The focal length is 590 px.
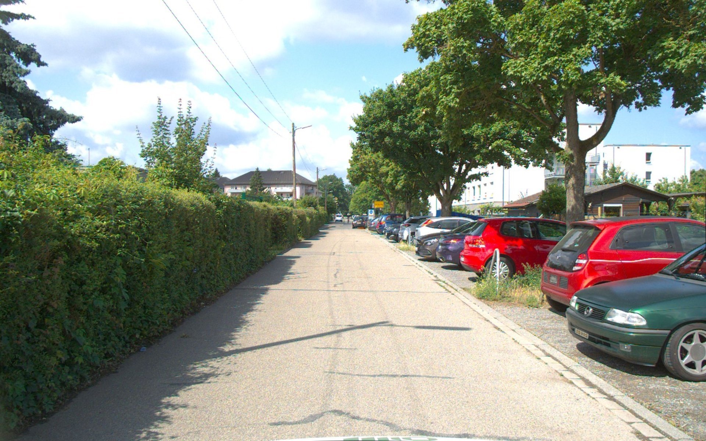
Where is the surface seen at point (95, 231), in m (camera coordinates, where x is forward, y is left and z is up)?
(5.30, 2.35, -0.12)

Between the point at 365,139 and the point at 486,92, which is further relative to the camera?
the point at 365,139

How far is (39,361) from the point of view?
4542 mm

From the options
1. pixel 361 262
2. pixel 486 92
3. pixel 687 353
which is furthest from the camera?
pixel 361 262

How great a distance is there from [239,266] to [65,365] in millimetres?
8589

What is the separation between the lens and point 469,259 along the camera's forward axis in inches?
540

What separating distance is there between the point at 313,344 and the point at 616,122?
7437 millimetres

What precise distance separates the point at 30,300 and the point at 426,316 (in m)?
6.03

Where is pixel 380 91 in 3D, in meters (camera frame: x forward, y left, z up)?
(24.63, -0.90, 4.97)

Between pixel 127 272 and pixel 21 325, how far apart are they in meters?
2.49

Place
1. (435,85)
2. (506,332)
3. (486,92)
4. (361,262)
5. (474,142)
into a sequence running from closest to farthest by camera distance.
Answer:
(506,332) < (486,92) < (435,85) < (361,262) < (474,142)

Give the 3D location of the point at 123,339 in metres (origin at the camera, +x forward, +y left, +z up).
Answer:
(6.43, 2.55, -1.26)

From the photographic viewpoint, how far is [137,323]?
22.9 feet

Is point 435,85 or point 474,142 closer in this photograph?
point 435,85

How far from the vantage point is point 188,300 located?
9139 millimetres

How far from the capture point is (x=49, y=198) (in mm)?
4661

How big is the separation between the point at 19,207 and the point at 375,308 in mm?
6328

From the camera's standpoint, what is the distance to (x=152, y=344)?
6793mm

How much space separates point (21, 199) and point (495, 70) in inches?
340

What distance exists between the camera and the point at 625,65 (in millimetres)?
11091

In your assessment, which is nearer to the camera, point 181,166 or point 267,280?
point 181,166

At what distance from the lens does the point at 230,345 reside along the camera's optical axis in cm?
695

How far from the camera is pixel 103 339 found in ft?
19.5
